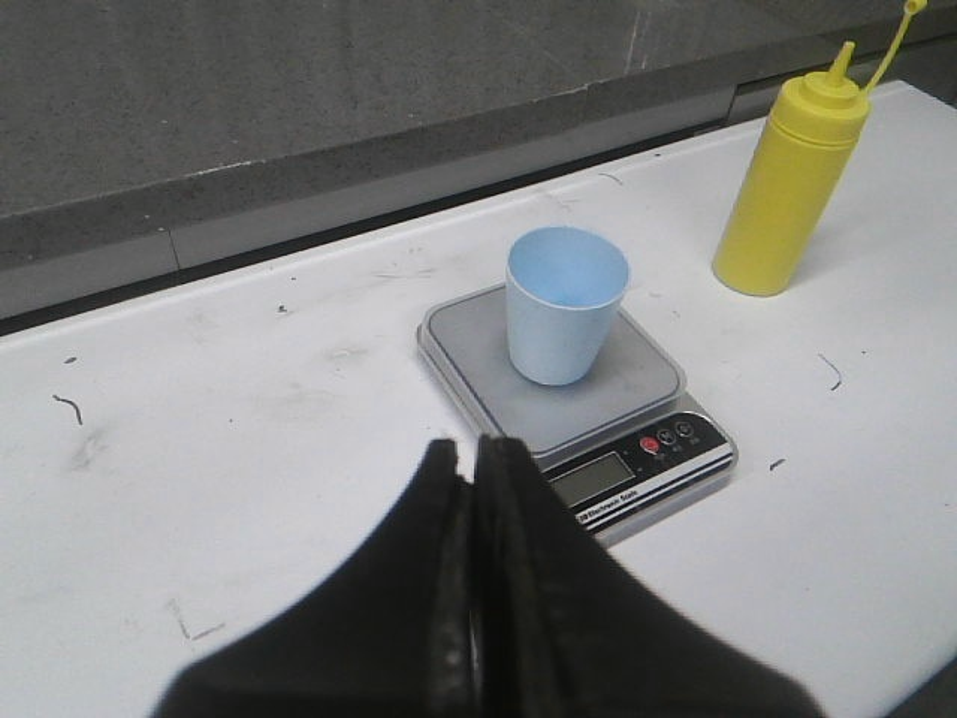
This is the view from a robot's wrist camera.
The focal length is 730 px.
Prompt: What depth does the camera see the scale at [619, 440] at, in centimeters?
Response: Around 46.7 cm.

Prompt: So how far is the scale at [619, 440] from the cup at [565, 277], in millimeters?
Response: Around 110 mm.

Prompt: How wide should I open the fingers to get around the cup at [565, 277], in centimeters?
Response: Around 6.5 cm.

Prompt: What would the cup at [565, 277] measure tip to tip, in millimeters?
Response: Around 99 mm.

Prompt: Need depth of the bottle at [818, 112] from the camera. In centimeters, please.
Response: Around 50.0 cm.

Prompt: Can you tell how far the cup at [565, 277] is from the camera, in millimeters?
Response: Around 477 mm.

